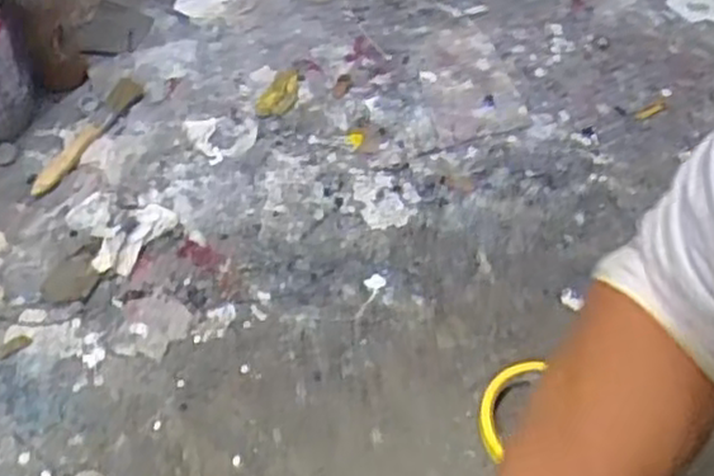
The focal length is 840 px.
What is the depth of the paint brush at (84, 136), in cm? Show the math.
Edge pixels: (138, 82), (30, 194)
Actual size across the view ~ 15.0 cm
Size in the image = sqrt((138 - 30)**2 + (194 - 82)**2) = 156 px
Depth = focal length * actual size / size in the image = 840 * 15.0 / 156 = 80.8 cm
